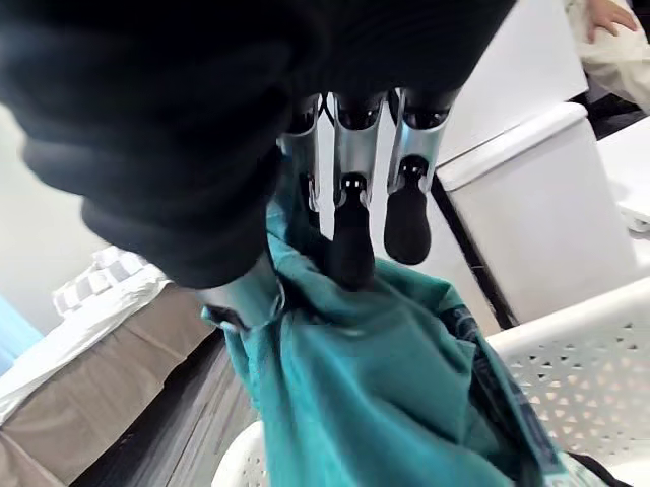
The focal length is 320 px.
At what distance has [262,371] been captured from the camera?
85mm

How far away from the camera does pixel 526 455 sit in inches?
3.24

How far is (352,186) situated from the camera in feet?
0.39

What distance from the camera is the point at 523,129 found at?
349 millimetres

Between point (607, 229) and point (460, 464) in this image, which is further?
point (607, 229)

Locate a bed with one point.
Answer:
(91, 336)

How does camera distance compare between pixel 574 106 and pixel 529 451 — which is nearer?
pixel 529 451

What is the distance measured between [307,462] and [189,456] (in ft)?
3.90

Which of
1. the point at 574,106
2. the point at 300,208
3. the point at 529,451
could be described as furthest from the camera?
the point at 574,106

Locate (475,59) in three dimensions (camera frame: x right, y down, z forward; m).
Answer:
(0.034, -0.041, 0.066)

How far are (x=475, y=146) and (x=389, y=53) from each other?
369 mm

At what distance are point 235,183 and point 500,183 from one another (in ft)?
1.21

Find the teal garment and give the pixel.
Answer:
[406,385]

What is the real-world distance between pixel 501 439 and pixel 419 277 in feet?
0.17

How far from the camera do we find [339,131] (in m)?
0.11

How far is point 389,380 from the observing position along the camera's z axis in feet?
0.26

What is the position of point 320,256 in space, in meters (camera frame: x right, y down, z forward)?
(0.003, -0.001, 0.109)

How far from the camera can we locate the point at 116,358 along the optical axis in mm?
1013

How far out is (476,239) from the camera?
381mm
